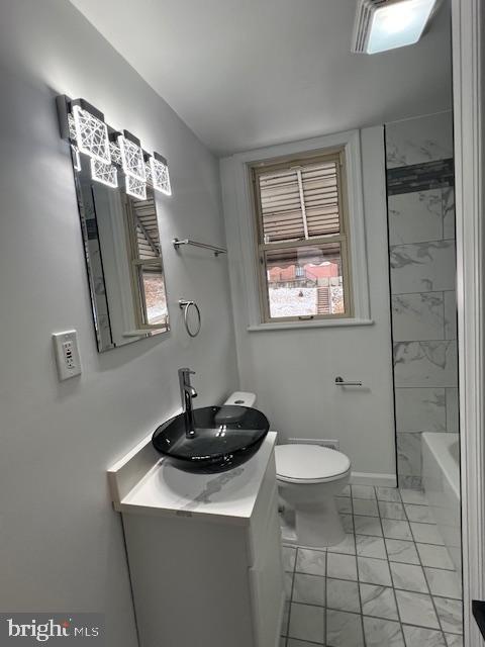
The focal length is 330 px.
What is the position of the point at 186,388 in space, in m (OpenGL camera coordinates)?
(-0.25, -0.29, -1.46)

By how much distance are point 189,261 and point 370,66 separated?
124 cm

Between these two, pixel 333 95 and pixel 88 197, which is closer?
pixel 88 197

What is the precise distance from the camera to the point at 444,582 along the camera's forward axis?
5.20 feet

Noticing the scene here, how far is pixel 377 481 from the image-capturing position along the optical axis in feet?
7.69

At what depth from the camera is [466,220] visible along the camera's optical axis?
725 millimetres

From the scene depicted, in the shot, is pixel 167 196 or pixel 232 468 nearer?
pixel 232 468

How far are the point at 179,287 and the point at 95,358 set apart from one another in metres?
0.69

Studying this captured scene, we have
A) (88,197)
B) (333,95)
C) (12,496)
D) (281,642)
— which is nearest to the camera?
(12,496)

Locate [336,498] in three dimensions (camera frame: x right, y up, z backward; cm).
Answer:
(64, -118, -222)

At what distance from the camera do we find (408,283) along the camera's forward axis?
2139mm

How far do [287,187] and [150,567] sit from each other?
90.0 inches

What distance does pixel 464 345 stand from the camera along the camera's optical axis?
76 cm

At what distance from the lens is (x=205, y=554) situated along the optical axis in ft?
3.54

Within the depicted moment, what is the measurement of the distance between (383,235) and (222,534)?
193cm

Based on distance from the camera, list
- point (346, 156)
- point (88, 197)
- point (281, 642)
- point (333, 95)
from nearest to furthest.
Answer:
point (88, 197) < point (281, 642) < point (333, 95) < point (346, 156)

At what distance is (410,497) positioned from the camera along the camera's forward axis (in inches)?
86.4

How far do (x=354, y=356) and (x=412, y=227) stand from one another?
2.98 ft

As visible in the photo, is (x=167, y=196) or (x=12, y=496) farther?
(x=167, y=196)

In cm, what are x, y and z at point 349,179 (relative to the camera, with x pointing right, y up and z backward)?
(70, 94, -216)

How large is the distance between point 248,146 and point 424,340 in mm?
1734

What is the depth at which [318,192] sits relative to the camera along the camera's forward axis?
2.32 meters

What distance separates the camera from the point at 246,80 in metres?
1.52
